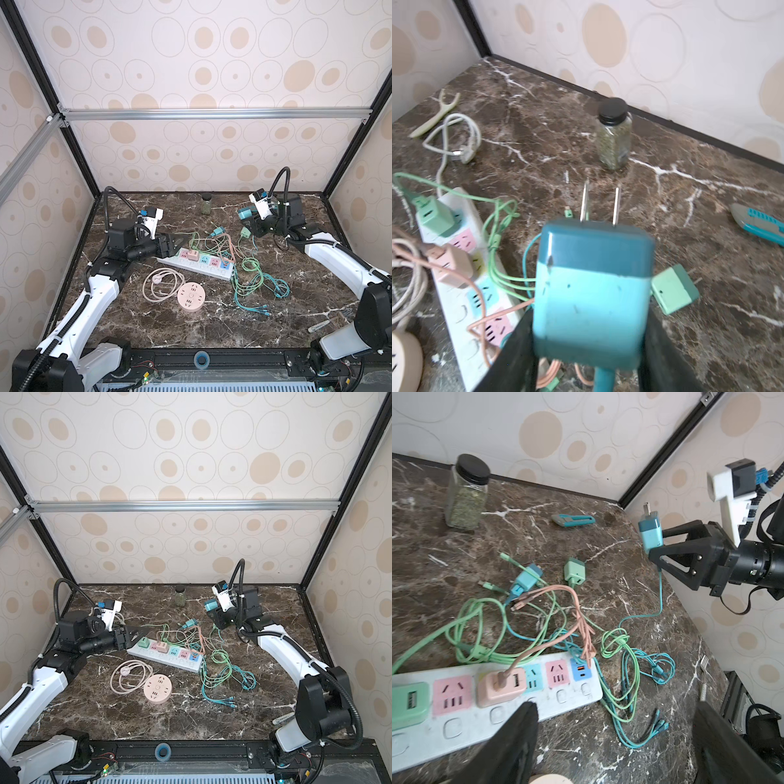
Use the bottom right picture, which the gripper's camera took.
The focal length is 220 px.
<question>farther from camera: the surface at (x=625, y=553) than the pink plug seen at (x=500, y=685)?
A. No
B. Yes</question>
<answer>B</answer>
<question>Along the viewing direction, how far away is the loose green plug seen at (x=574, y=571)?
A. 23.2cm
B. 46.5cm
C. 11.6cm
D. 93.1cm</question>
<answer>B</answer>
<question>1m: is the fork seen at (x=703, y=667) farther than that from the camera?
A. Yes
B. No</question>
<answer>B</answer>
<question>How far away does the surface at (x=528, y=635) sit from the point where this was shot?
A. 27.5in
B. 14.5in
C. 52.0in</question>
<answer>B</answer>
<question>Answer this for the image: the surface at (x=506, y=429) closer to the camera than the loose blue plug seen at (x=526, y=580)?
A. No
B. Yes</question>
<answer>A</answer>
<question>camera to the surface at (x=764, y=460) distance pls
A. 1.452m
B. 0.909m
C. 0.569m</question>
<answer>C</answer>
